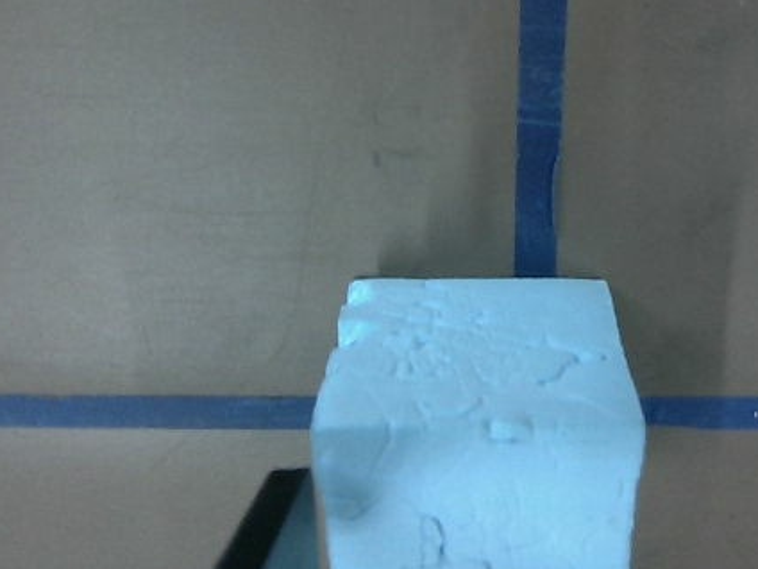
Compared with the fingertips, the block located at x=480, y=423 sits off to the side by 0.015 metres left.
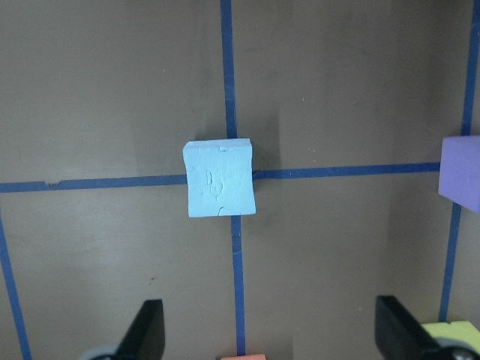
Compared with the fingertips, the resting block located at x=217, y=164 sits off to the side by 0.032 metres left.
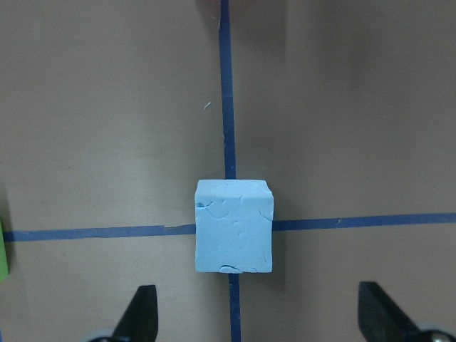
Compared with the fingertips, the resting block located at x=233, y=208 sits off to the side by 0.011 metres left.
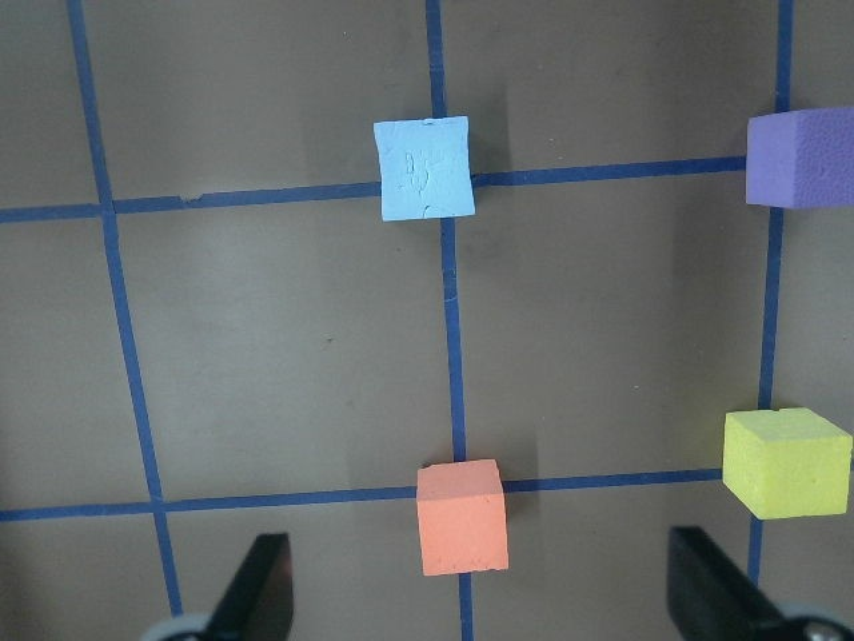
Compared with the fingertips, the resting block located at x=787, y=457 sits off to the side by 0.231 metres right.
